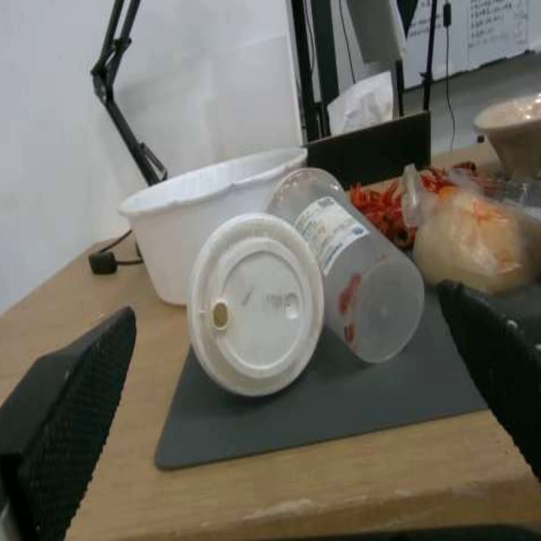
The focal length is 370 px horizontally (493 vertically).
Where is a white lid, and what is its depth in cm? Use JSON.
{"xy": [255, 306], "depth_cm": 22.5}
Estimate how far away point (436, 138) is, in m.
2.786
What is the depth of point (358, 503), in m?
0.169
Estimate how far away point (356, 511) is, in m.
0.169
